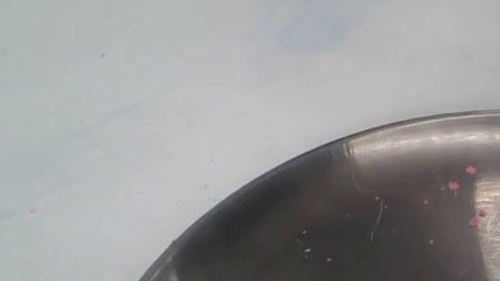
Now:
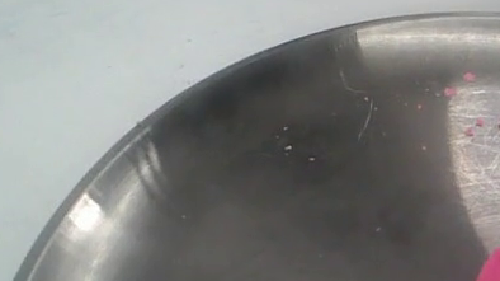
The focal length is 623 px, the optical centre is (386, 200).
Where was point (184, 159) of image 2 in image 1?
[214, 270]
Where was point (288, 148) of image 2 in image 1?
[307, 250]
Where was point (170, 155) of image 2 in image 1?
[202, 268]
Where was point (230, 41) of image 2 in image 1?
[253, 153]
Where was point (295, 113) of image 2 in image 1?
[312, 218]
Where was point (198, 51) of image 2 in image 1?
[225, 165]
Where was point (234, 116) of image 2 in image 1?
[257, 226]
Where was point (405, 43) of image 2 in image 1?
[409, 145]
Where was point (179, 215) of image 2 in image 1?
out of view
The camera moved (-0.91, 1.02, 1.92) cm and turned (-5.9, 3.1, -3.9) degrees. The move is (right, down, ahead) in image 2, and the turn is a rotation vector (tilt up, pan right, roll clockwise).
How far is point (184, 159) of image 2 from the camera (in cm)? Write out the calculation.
In image 1: (214, 270)
Lens distortion: small
With the camera's turn undone = (214, 270) rotated by (5.9, -3.1, 3.9) degrees = (176, 193)
Shift in y = 193 - 159 = 34 px
Pixels from centre = 193 - 200 = -7 px
Depth = (focal length * move down - pixels from centre * move ahead) / shift = (623 * 1.02 - (-7) * 1.92) / 34 = (635.46 - (-13.44)) / 34 = 648.9 / 34 = 19.1 cm
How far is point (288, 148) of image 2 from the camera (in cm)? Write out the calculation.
In image 1: (307, 250)
Lens distortion: small
With the camera's turn undone = (307, 250) rotated by (5.9, -3.1, 3.9) degrees = (272, 179)
Shift in y = 179 - 148 = 31 px
Pixels from centre = 179 - 200 = -21 px
Depth = (focal length * move down - pixels from centre * move ahead) / shift = (623 * 1.02 - (-21) * 1.92) / 31 = (635.46 - (-40.32)) / 31 = 675.78 / 31 = 21.8 cm
